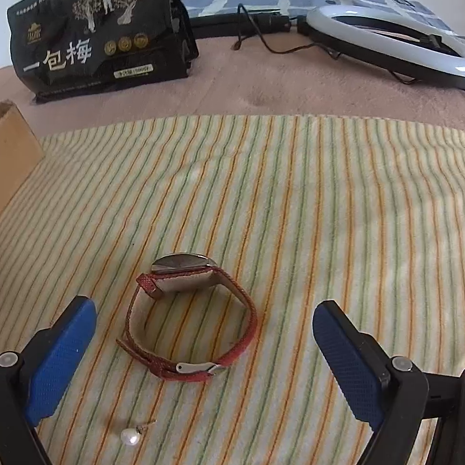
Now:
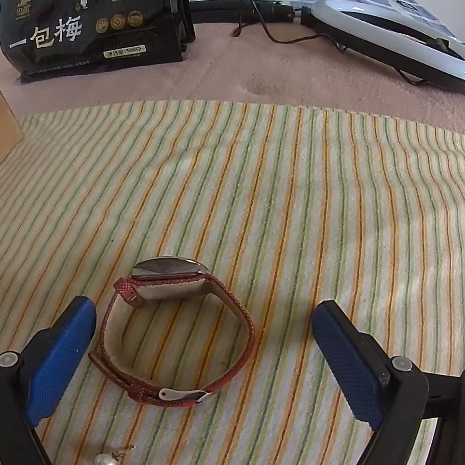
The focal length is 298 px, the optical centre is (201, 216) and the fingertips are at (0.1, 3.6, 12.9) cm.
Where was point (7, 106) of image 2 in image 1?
[28, 128]
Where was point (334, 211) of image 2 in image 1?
[326, 209]
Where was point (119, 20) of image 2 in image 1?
[126, 43]
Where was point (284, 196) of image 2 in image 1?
[282, 197]
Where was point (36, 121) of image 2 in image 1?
[56, 141]
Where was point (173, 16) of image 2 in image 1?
[176, 35]
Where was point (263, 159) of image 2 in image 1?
[262, 166]
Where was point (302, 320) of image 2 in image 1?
[299, 304]
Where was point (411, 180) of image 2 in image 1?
[400, 176]
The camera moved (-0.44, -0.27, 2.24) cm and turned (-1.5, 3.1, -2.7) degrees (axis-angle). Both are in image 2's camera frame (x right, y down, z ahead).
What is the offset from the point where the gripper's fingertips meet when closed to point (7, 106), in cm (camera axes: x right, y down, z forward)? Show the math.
In image 1: (28, 128)
Lens distortion: too large to triangulate
Depth by eye ≈ 19.6 cm
Right of the camera ≈ -16.0 cm
Down from the camera ≈ -9.1 cm
Offset = (right, down, depth) − fingertips = (-16.0, -9.1, 19.6) − (0.1, 3.6, 12.9) = (-16.1, -12.7, 6.7) cm
Is that point where the fingertips would close? no
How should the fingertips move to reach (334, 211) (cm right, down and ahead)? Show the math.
In image 1: (326, 209)
Lens distortion: large, but it has little effect on this depth
Without the rotation = (326, 209) rotated by (1.5, -3.1, 2.7) degrees = (308, 207)
Disparity in x = 308 − 334 = -26 px
Pixels from centre = 308 − 201 = 107 px
Depth = (focal length × move right − pixels from centre × move ahead) / disparity = (298 × (-0.44) − 107 × 2.24) / (-26) = (-131.12 − 239.68) / (-26) = -370.8 / (-26) = 14.3 cm
Right of the camera ≈ 6.9 cm
Down from the camera ≈ -0.2 cm
Offset = (right, down, depth) − fingertips = (6.9, -0.2, 14.3) − (0.1, 3.6, 12.9) = (6.8, -3.8, 1.4) cm
Is that point where the fingertips would close? no
